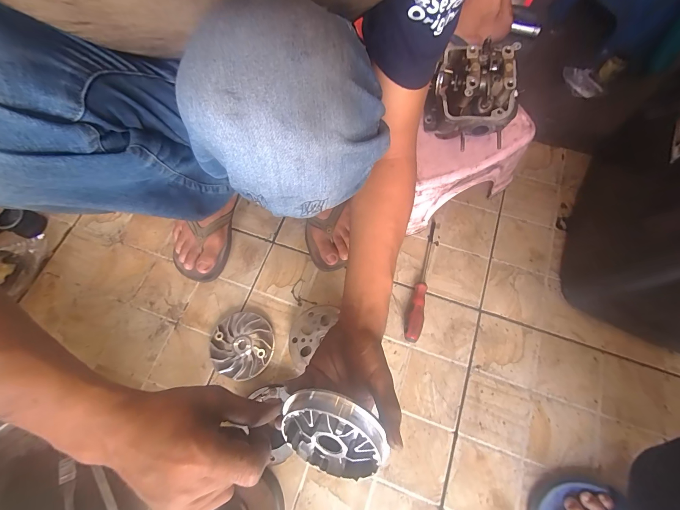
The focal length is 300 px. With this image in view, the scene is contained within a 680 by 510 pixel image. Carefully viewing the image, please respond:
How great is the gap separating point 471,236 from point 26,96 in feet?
1.959

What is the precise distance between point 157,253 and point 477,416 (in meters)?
0.641

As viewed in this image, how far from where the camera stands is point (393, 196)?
1.190 ft

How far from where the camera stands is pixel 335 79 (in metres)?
0.165

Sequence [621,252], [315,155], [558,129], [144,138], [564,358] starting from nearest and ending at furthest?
[315,155] < [144,138] < [564,358] < [621,252] < [558,129]

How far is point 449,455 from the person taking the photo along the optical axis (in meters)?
0.454

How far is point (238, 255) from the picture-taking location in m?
0.574

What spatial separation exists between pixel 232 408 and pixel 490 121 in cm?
48.1

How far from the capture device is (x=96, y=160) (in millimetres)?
248

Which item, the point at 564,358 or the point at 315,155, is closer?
the point at 315,155

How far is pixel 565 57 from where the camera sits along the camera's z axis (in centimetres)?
71.7

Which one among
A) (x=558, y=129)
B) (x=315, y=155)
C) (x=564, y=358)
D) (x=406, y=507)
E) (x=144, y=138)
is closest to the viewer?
(x=315, y=155)

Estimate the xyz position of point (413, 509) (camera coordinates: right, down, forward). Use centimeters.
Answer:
(10.7, 37.0, 43.2)

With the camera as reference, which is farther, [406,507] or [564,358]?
[564,358]

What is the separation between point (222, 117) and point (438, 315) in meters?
0.471

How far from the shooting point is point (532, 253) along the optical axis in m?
0.558

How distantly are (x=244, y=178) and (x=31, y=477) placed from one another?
2.150ft

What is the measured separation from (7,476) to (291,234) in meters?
0.590

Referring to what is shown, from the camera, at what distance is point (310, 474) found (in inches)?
17.82

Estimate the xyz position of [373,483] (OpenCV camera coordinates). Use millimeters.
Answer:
(51, 340, 443)

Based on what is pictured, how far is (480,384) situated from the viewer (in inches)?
19.11

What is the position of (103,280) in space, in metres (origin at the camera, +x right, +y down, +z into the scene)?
(-0.451, 0.050, 0.567)

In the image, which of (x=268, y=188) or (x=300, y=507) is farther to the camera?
(x=300, y=507)
